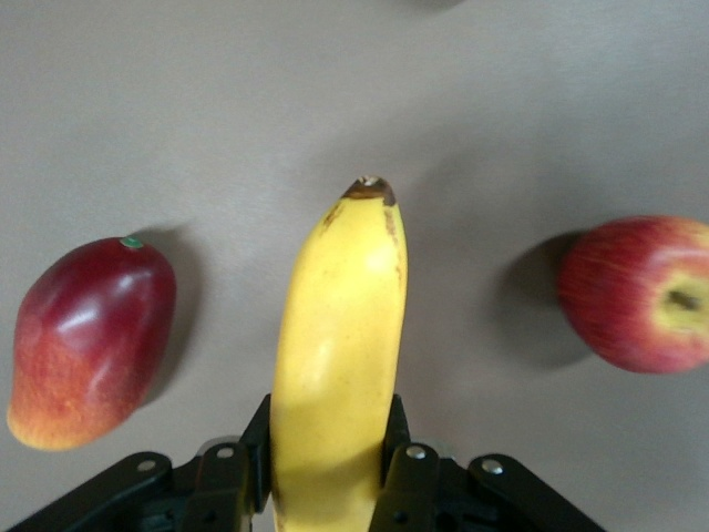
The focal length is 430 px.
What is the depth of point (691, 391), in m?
0.26
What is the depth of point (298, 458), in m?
0.13
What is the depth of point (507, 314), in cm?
24.6
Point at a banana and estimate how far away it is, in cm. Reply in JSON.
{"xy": [338, 366], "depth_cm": 12.4}
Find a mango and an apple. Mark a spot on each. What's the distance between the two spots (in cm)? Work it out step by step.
Mango: pixel (90, 344), depth ≈ 19.6 cm
Apple: pixel (637, 293), depth ≈ 17.9 cm
Offset in the image plane ≈ 24.2 cm
Depth offset = 19.6 - 17.9 = 1.7 cm
Total distance = √(offset in the image plane² + depth offset²) = √(24.2² + 1.7²) = 24.3 cm
